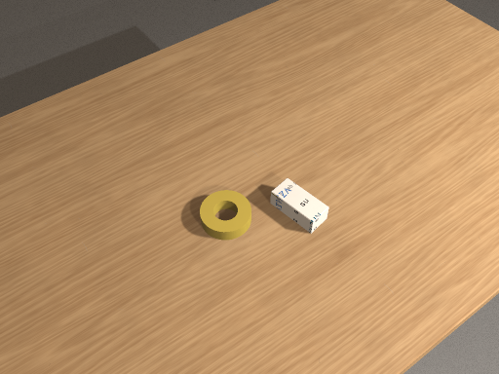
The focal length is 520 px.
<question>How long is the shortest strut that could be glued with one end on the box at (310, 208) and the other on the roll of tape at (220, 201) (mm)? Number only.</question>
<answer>31</answer>
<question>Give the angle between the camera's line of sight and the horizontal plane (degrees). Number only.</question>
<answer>52</answer>
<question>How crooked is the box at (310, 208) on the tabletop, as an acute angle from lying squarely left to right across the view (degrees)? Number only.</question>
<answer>44</answer>
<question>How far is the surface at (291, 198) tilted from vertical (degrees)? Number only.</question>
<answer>89</answer>
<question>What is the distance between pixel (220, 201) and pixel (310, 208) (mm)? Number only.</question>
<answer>118</answer>
